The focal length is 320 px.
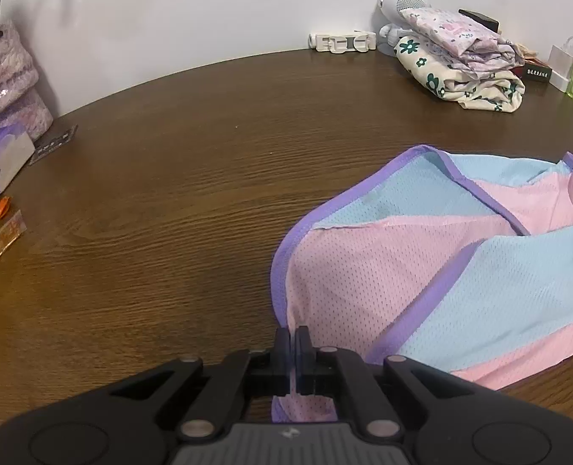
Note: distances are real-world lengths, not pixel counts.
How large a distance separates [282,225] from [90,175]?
237 mm

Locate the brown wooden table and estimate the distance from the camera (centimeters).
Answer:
(165, 210), 24.5 centimeters

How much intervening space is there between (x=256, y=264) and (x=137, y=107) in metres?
0.341

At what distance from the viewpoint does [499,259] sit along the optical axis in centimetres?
17.5

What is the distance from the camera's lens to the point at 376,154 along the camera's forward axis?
266 mm

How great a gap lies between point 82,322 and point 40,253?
110 mm

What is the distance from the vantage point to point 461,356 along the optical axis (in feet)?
0.457

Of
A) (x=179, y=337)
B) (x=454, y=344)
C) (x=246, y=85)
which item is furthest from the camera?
(x=246, y=85)

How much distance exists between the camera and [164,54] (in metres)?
0.448

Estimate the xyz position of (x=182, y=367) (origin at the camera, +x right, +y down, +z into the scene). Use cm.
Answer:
(-3.0, 3.9, 8.2)

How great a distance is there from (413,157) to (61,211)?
13.65 inches

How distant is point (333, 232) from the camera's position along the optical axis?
20.4 cm

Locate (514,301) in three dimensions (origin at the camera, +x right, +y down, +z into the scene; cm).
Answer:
(14.2, 3.9, 15.5)

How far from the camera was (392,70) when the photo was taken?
0.393 meters

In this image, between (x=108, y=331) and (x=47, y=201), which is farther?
(x=47, y=201)

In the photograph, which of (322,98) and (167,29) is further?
(167,29)

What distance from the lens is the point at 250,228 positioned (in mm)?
223

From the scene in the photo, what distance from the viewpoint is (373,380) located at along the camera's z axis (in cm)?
7.8
